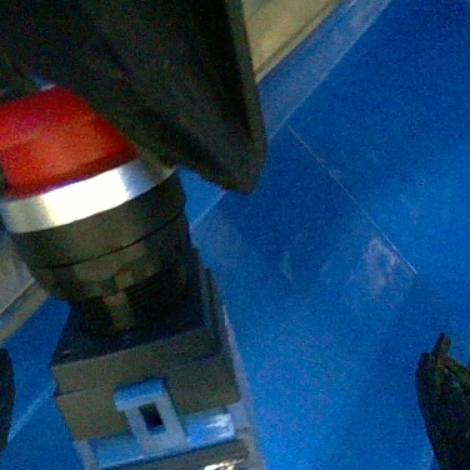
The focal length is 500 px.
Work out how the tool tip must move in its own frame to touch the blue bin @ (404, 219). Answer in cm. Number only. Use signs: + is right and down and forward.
(19.1, 11.2, 30.9)
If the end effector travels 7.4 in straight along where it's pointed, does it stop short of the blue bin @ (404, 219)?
Yep
